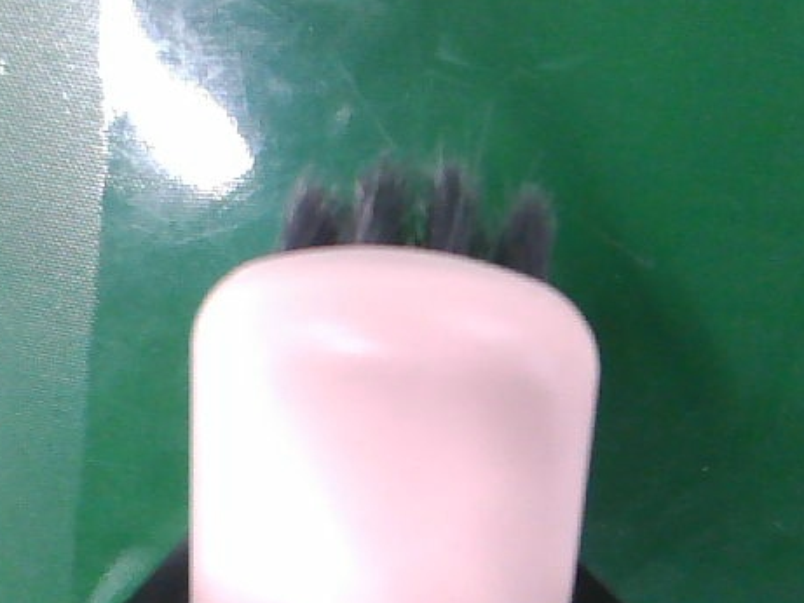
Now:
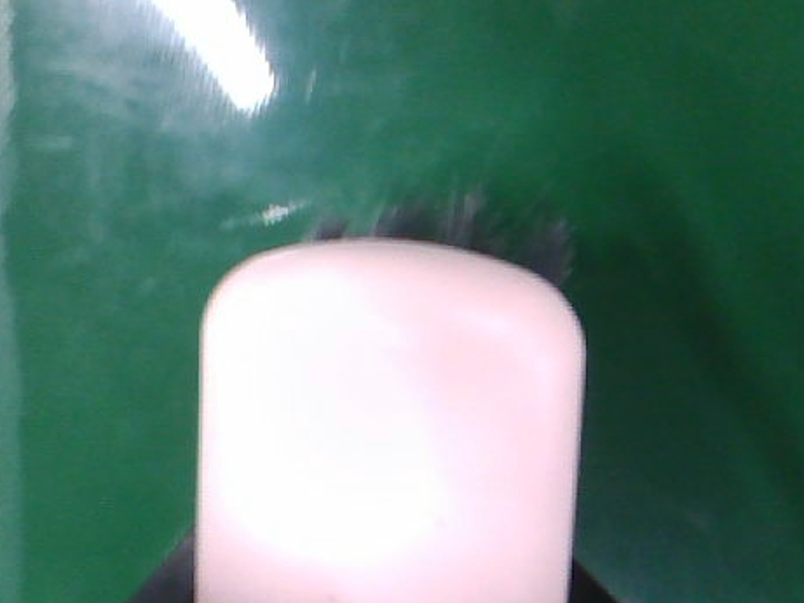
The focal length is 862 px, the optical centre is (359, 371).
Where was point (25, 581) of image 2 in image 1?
[89, 350]
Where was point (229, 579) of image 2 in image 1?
moved
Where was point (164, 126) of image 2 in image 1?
out of view
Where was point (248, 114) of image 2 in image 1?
out of view
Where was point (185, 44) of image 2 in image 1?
out of view
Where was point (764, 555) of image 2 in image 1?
[694, 299]
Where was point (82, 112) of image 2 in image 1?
out of view
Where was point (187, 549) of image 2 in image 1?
on the gripper
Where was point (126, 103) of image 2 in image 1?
out of view
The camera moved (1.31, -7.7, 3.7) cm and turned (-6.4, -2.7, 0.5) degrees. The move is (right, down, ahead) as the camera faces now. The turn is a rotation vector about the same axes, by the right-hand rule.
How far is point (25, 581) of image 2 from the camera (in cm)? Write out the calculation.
Same point in image 1: (89, 350)
Lens distortion: small
With the camera's turn undone = (89, 350) rotated by (6.4, 2.7, -0.5) degrees = (130, 256)
Disparity in y = 256 - 581 = -325 px
Pixels from centre = 256 - 371 = -115 px
Depth = (focal length * move down - pixels from centre * move ahead) / disparity = (862 * (-7.7) - (-115) * 3.7) / (-325) = (-6637.4 - (-425.5)) / (-325) = -6211.9 / (-325) = 19.1 cm
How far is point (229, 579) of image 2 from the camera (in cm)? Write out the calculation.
Same point in image 1: it moved, so can't triangulate
Depth by eye ≈ 9.1 cm
